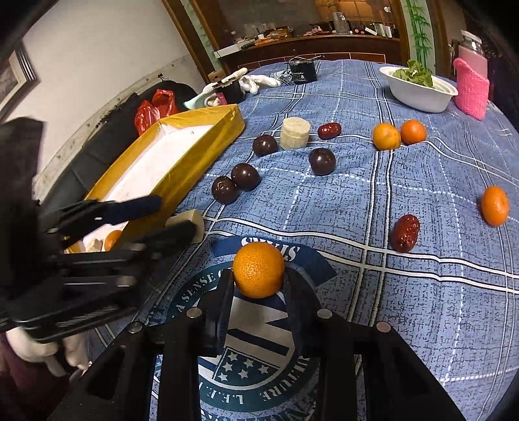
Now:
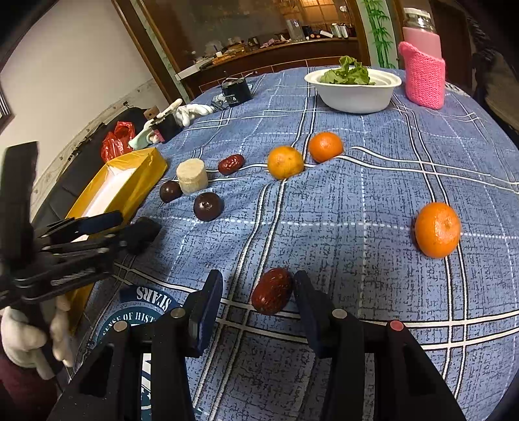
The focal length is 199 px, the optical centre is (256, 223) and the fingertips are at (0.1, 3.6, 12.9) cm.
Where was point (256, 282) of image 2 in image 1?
[386, 229]
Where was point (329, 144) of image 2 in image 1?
[419, 130]
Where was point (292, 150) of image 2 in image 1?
[394, 127]
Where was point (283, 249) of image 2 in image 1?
[400, 205]
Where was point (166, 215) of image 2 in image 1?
[265, 166]
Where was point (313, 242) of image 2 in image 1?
[422, 202]
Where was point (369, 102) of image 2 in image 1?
[434, 104]
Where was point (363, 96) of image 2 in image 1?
[429, 98]
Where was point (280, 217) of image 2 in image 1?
[390, 180]
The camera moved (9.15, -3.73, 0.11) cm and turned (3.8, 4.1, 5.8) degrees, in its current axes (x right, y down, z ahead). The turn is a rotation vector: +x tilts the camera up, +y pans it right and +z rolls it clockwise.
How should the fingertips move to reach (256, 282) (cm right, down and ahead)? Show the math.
Same point in image 1: (386, 229)
Lens distortion: too large to triangulate
Estimated depth ≈ 13.5 cm
Right of the camera = (x - centre x) * depth / focal length = (256 - 256) * 13.5 / 199 = 0.0 cm
Down from the camera = (y - centre y) * depth / focal length = (282 - 223) * 13.5 / 199 = 4.0 cm
Offset = (right, down, depth) - fingertips = (0.0, 4.0, 13.5) - (0.1, 3.6, 12.9) = (-0.1, 0.4, 0.6) cm
Would closing now pinch that exact spot? yes
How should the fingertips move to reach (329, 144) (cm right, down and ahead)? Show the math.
Same point in image 1: (419, 130)
Lens distortion: too large to triangulate
Estimated depth ≈ 16.3 cm
Right of the camera ≈ 6.7 cm
Down from the camera ≈ -7.2 cm
Offset = (right, down, depth) - fingertips = (6.7, -7.2, 16.3) - (0.1, 3.6, 12.9) = (6.6, -10.8, 3.4) cm
Would closing now pinch that exact spot? no
